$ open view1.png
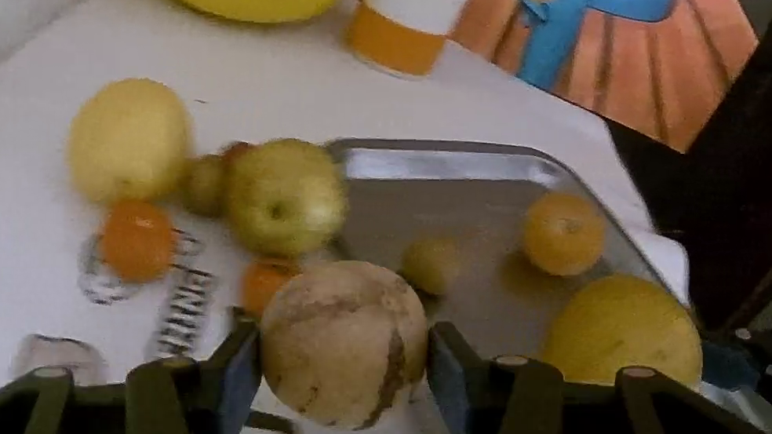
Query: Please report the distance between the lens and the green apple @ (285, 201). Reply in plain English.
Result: Its depth is about 0.225 m.
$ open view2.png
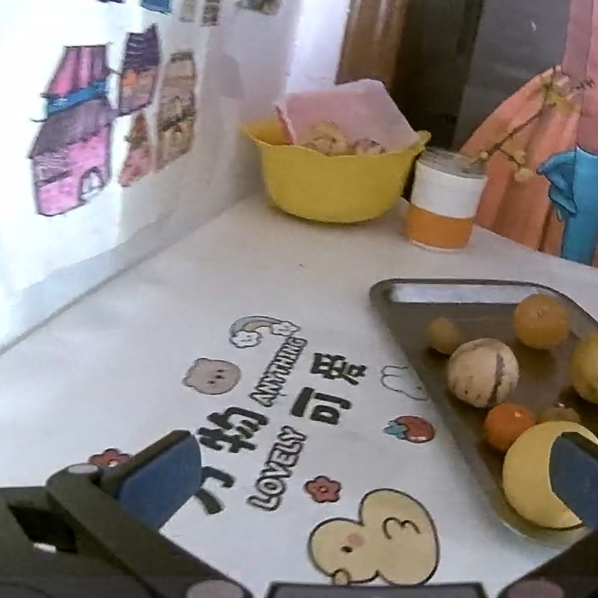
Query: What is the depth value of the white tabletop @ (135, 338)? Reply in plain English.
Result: Roughly 0.345 m from the viewpoint.
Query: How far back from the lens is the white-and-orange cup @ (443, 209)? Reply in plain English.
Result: Close to 0.594 m.
